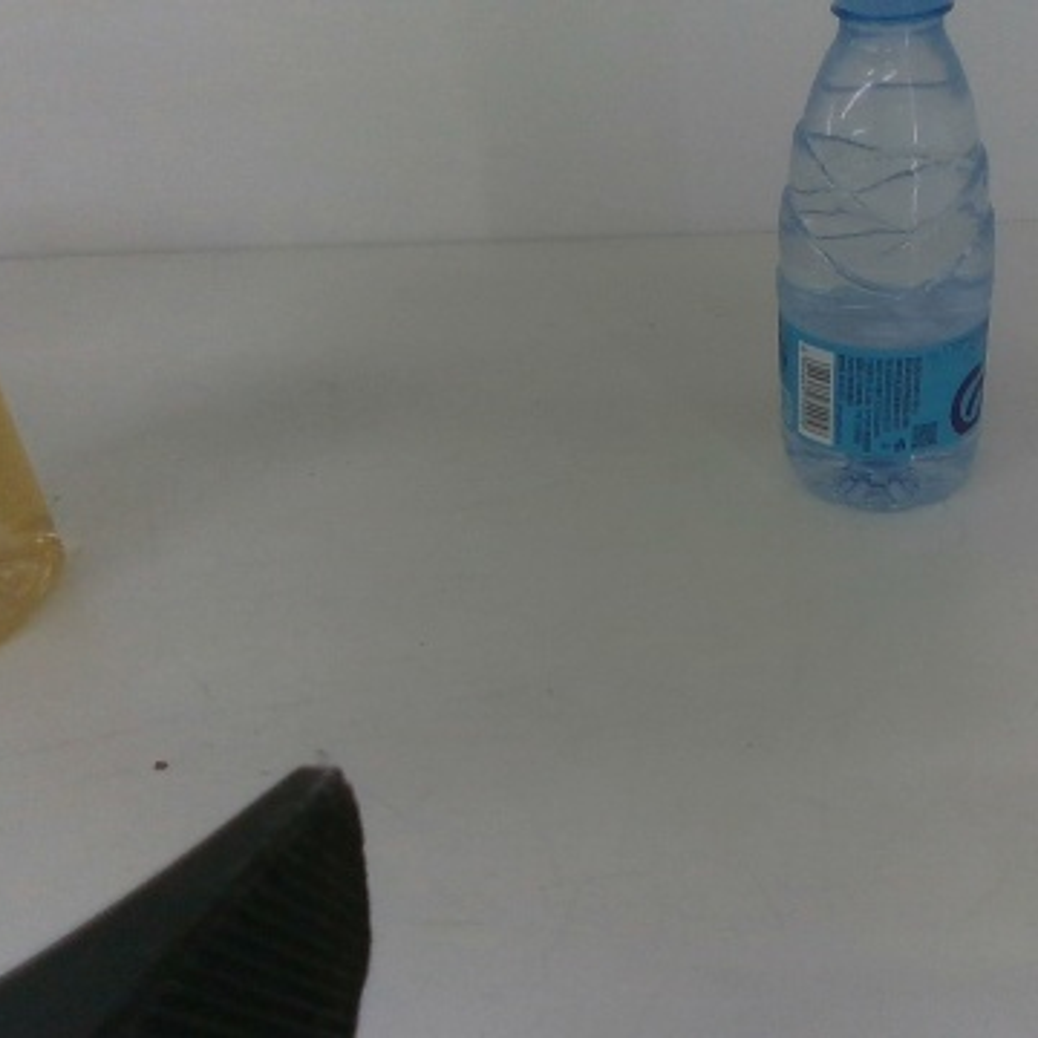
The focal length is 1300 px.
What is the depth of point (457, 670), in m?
0.373
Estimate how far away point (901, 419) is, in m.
0.397
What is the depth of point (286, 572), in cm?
41.4
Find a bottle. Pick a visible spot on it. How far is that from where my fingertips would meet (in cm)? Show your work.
Where the fingertips would meet: at (765, 865), depth: about 11.9 cm
Bottle: at (886, 211), depth: about 36.3 cm
Forward = object depth - fingertip depth = 36.3 - 11.9 = 24.4 cm
Right of the fingertips: about 4.7 cm
Down from the fingertips: about -11.7 cm
Distance = sqrt(forward^2 + right^2 + down^2) = sqrt(24.4^2 + 4.7^2 + (-11.7)^2) = 27.5 cm
